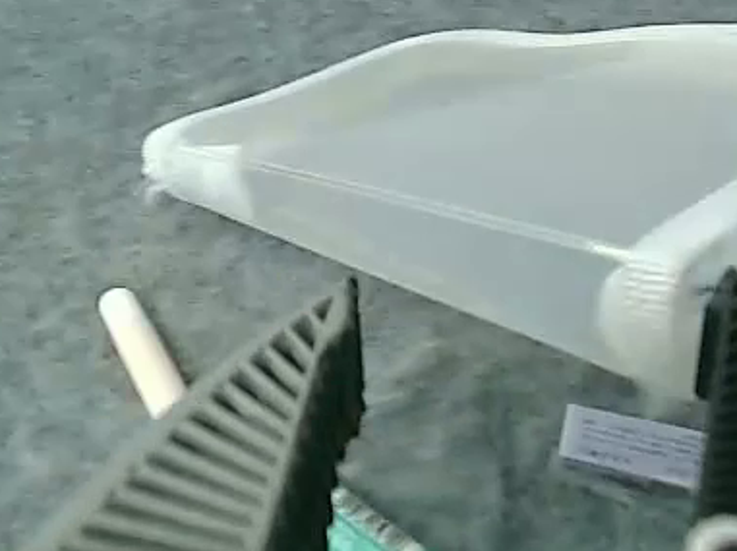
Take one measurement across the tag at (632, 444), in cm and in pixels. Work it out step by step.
Actual size ≈ 1.7 cm
Endpoints: (626, 474), (638, 418)
Size in the image = sqrt((638 - 626)^2 + (474 - 418)^2) = 57 px
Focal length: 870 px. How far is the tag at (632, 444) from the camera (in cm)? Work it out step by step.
Distance from the camera = focal length * actual size / size in the image = 870 * 1.7 / 57 = 25.9 cm
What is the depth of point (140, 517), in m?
0.082
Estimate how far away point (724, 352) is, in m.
0.102
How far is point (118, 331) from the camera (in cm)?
26.5
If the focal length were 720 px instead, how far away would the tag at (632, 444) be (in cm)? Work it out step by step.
Distance from the camera = focal length * actual size / size in the image = 720 * 1.7 / 57 = 21.5 cm
